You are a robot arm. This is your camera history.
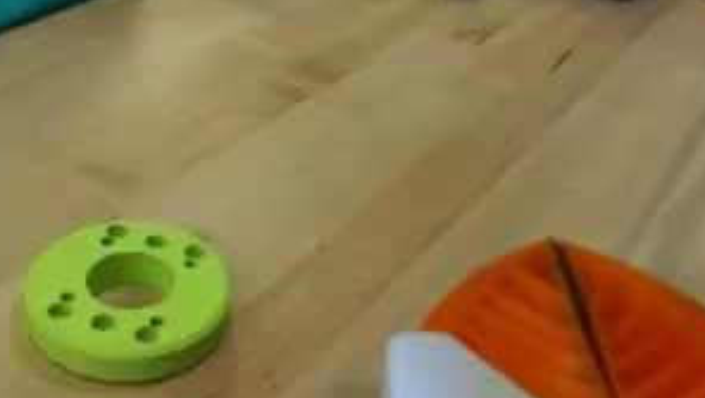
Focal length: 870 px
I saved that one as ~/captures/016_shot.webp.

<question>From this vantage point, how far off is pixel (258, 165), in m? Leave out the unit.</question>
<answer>0.506</answer>
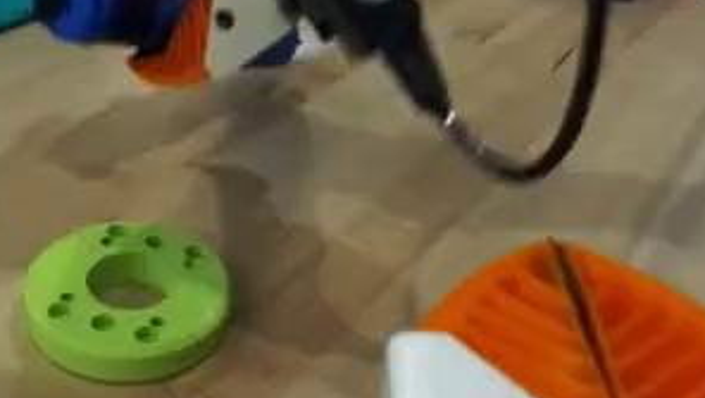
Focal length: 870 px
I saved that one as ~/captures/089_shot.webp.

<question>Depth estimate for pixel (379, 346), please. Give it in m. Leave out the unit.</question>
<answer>0.401</answer>
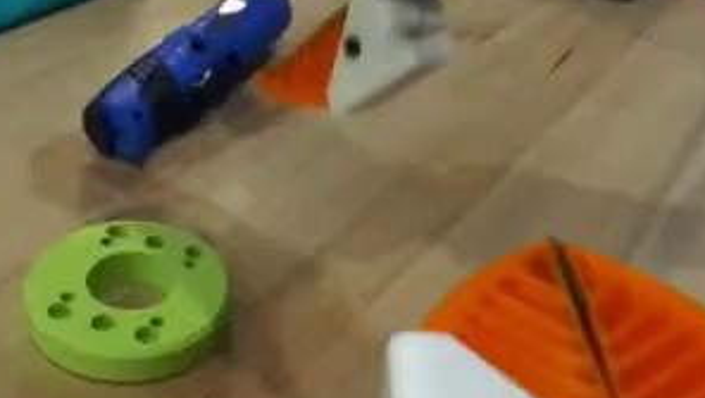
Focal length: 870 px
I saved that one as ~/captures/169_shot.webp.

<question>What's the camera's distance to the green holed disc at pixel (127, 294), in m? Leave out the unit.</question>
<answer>0.396</answer>
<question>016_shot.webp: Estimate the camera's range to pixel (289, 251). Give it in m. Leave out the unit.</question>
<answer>0.447</answer>
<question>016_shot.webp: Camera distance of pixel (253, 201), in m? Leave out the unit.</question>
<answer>0.477</answer>
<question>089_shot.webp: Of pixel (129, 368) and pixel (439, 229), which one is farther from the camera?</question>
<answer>pixel (439, 229)</answer>
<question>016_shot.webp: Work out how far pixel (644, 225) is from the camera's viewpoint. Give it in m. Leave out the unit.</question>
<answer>0.517</answer>
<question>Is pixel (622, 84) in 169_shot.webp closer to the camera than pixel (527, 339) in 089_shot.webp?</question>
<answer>No</answer>
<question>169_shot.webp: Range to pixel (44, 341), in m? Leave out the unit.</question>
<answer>0.352</answer>
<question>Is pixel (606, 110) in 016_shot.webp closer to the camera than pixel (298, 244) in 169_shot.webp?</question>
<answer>No</answer>
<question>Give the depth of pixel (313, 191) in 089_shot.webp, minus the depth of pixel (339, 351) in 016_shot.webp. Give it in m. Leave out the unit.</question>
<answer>0.099</answer>
